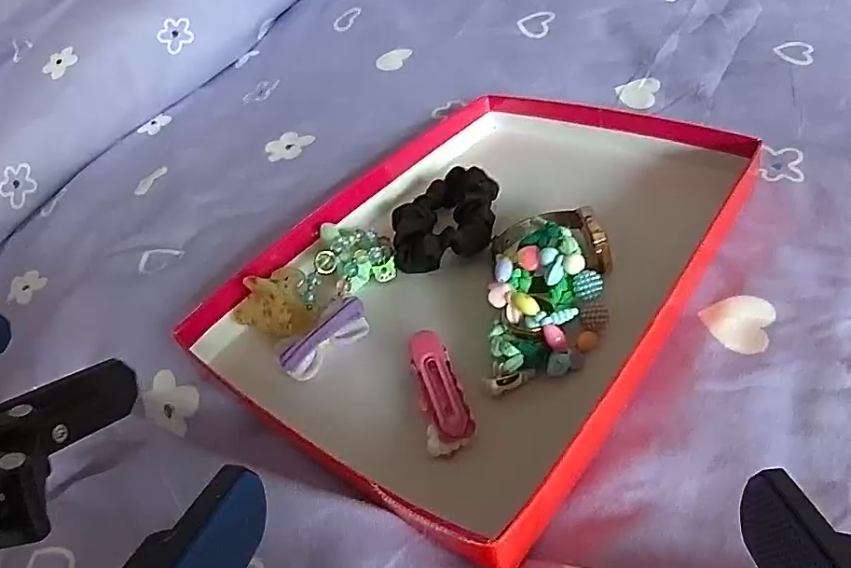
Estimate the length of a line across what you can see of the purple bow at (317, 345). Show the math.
Physical size ≈ 5.0 cm
Edge pixels: (284, 371), (365, 309)
Apparent size = sqrt((365 - 284)^2 + (371 - 309)^2) = 102 px
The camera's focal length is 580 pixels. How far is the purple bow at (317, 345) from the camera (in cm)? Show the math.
Depth = focal length * physical size / apparent size = 580 * 5.0 / 102 = 28.4 cm
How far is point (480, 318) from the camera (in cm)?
27.7
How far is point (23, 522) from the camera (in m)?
0.09
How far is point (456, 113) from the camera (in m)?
0.41
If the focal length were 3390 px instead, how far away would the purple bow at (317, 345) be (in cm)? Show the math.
Depth = focal length * physical size / apparent size = 3390 * 5.0 / 102 = 166.2 cm
